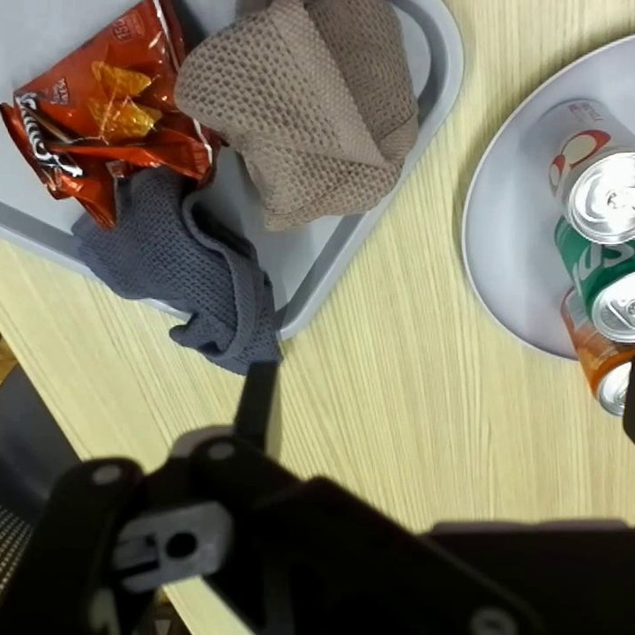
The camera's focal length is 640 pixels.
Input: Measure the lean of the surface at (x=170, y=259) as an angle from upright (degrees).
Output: around 65°
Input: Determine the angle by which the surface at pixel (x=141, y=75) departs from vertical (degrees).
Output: around 49°
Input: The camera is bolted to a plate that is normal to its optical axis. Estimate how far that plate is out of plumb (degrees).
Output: around 55°
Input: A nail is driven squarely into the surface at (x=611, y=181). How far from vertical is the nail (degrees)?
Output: around 5°
